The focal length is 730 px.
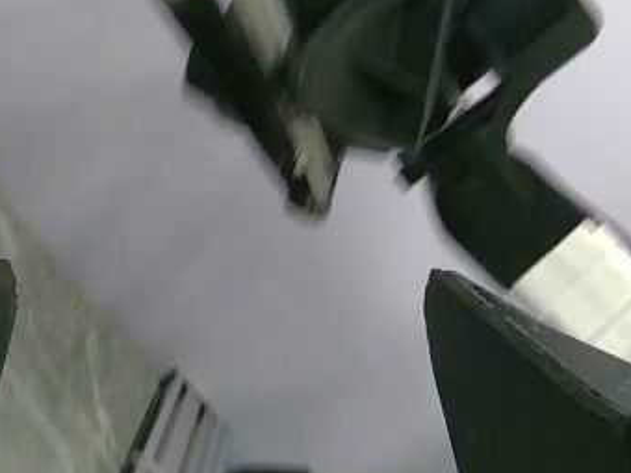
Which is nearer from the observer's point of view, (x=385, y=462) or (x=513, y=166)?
(x=513, y=166)

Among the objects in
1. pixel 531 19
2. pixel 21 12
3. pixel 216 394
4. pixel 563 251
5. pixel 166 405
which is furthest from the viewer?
pixel 216 394

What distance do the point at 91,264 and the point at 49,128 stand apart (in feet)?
0.455

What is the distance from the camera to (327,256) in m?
0.703

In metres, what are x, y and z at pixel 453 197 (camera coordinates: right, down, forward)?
(0.066, -0.019, 0.359)

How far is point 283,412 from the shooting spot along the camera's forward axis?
755mm

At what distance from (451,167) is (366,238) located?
0.346 meters

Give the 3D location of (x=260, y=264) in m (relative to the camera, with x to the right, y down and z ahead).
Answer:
(-0.054, 0.026, 0.706)

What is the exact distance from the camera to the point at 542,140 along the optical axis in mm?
655

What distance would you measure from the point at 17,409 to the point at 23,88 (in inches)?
12.02

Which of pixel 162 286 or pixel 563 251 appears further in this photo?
pixel 162 286

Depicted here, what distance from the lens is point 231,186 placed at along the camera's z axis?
2.235 ft

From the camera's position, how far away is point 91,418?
0.579 m

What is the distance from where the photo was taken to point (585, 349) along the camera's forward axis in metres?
0.105

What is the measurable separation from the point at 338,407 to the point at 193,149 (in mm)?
299

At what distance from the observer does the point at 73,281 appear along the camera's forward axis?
67.5 centimetres

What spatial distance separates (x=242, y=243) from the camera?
0.699m

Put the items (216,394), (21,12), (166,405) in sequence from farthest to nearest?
(216,394) > (166,405) > (21,12)

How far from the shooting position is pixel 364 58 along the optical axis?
241 millimetres

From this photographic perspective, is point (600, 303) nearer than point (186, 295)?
Yes

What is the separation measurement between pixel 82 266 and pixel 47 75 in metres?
0.187

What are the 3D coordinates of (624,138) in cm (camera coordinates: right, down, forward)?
(26.8, -8.7, 65.6)

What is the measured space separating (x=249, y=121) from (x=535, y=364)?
0.147m
